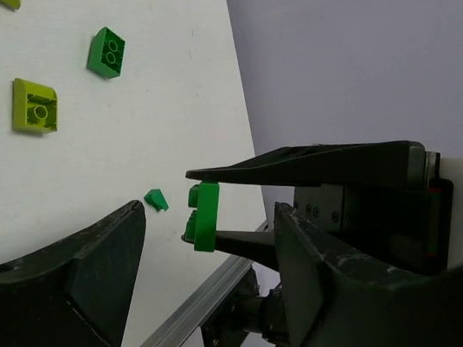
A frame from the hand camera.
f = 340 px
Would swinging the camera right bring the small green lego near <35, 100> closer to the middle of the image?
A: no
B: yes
A
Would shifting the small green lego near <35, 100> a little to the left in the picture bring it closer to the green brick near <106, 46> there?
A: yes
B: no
B
